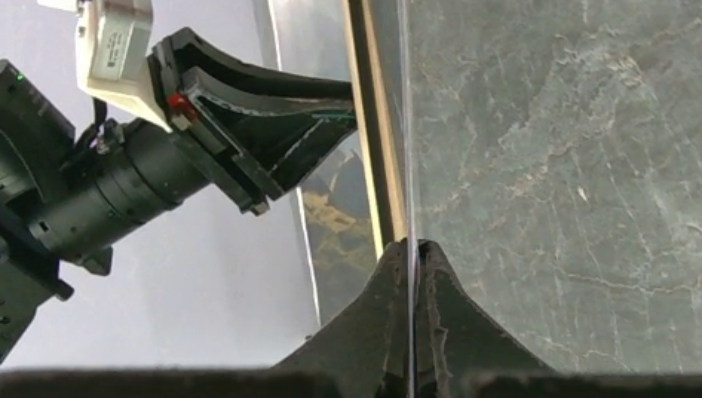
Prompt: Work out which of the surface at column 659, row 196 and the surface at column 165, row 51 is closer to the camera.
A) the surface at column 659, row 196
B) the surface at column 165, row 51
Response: A

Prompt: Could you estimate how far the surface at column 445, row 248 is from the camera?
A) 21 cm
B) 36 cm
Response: B

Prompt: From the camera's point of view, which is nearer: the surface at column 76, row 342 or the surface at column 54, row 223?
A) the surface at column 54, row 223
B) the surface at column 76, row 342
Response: A

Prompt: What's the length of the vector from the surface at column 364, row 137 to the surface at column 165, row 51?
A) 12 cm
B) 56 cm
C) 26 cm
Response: A

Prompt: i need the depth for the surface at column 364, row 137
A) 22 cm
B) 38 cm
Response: B

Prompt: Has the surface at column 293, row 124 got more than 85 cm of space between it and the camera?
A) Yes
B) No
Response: B

